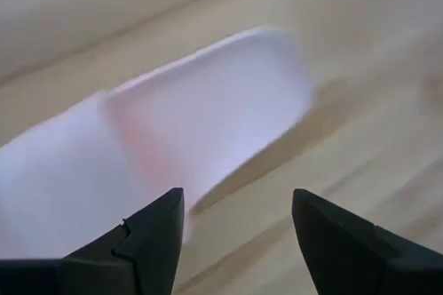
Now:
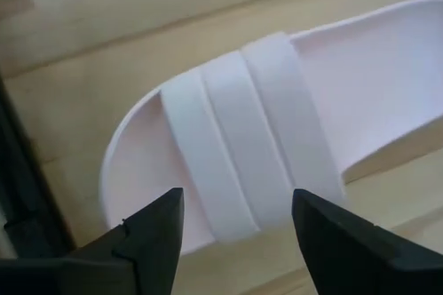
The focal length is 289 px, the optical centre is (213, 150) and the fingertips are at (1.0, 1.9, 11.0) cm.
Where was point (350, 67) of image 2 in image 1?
[186, 110]
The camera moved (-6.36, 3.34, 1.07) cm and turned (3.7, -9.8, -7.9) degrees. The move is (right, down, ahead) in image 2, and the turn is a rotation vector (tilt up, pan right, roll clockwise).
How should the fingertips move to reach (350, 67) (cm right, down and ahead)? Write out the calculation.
Same point in image 1: (186, 110)
Lens distortion: small
Corrected for the turn = (186, 110) rotated by (-3.7, 9.8, 7.9) degrees = (240, 129)
Parallax in x = 240 - 350 = -110 px
Pixels from centre = 240 - 213 = 27 px
Depth = (focal length × move right - pixels from centre × move ahead) / parallax = (289 × (-6.36) - 27 × 1.07) / (-110) = (-1838.04 - 28.89) / (-110) = -1866.93 / (-110) = 17.0 cm
Right of the camera = (x - centre x) × depth / focal length = (350 - 213) × 17.0 / 289 = 8.1 cm
Down from the camera = (y - centre y) × depth / focal length = (67 - 150) × 17.0 / 289 = -4.9 cm
From the fingertips = (right, down, depth) - fingertips = (8.1, -4.9, 17.0) - (1.0, 1.9, 11.0) = (7.1, -6.8, 6.0) cm
If I closed now, would that point be between the fingertips? no
